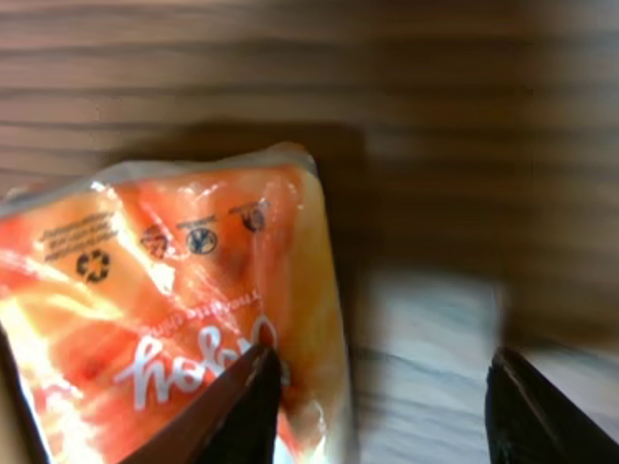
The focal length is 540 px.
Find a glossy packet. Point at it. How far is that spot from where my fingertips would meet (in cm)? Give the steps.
Where the fingertips would meet: pixel (380, 376), depth ≈ 9.5 cm
Glossy packet: pixel (152, 265), depth ≈ 9.0 cm
Forward = object depth - fingertip depth = 9.0 - 9.5 = -0.5 cm
Right of the fingertips ≈ -3.9 cm
Down from the fingertips ≈ -2.0 cm
Distance = √(forward² + right² + down²) = √((-0.5)² + (-3.9)² + (-2.0)²) = 4.4 cm
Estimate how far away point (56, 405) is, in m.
0.093
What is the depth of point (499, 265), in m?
0.096
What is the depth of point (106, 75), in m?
0.104
